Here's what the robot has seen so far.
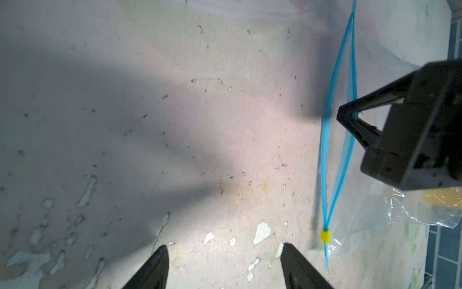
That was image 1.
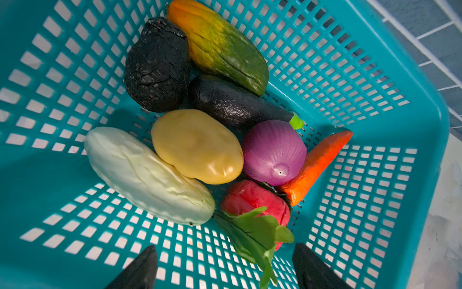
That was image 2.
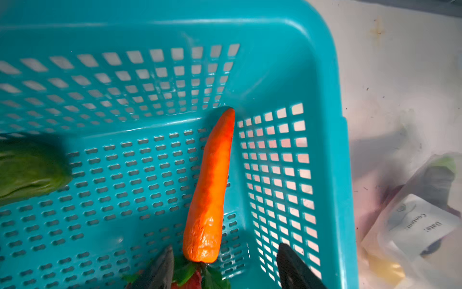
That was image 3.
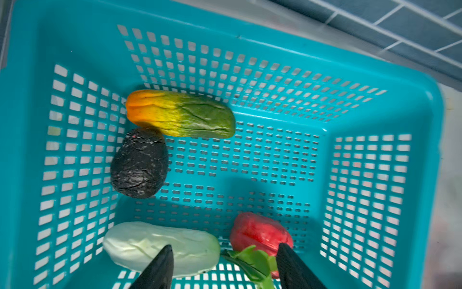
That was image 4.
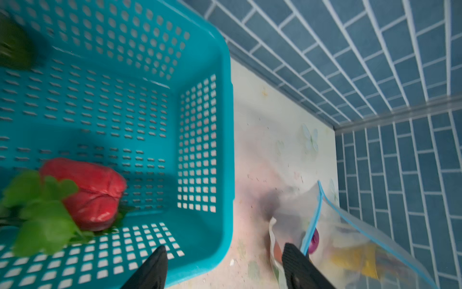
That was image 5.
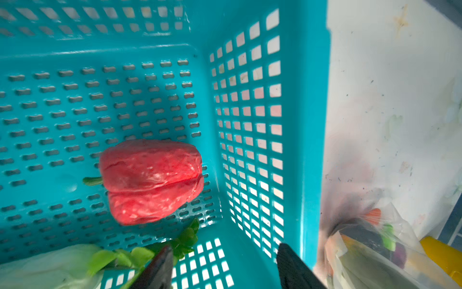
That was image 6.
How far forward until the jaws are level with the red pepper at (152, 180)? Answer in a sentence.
The gripper's remaining advance to be level with the red pepper at (152, 180) is 4 centimeters.
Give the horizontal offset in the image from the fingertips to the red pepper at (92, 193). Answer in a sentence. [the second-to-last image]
Taken left-right from the claw, the red pepper at (92, 193) is located 13 centimeters to the left.
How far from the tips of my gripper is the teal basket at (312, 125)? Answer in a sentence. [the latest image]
From the fingertips, the distance to the teal basket at (312, 125) comes to 8 centimeters.
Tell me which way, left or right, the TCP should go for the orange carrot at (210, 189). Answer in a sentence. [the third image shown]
To bring the tool in line with the orange carrot at (210, 189), nudge it left.
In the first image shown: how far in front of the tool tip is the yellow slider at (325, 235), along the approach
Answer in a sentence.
The remaining forward travel before the fingers are even with the yellow slider at (325, 235) is 7 centimeters.
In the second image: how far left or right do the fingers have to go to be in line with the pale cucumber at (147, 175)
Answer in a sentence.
The left/right displacement of the pale cucumber at (147, 175) relative to the tool tip is 7 centimeters to the left.
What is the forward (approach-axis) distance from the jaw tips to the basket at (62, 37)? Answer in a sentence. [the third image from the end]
The remaining forward travel before the fingers are even with the basket at (62, 37) is 9 centimeters.
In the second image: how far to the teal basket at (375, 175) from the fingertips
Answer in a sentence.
Distance from the claw tips to the teal basket at (375, 175) is estimated at 23 centimeters.
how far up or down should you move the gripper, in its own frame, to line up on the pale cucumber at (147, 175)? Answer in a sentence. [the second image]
To bring the jaws onto the pale cucumber at (147, 175) vertically in the wrist view, the gripper should travel 1 centimeter up.
